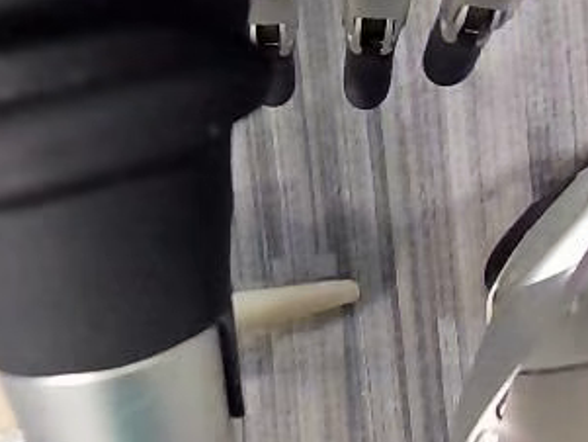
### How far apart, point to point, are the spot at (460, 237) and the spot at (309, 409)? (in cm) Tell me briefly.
approx 24.1 centimetres

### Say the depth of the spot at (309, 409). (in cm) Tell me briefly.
63.2 centimetres, roughly.

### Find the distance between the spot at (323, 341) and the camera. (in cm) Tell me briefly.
It's about 62.6 centimetres away.

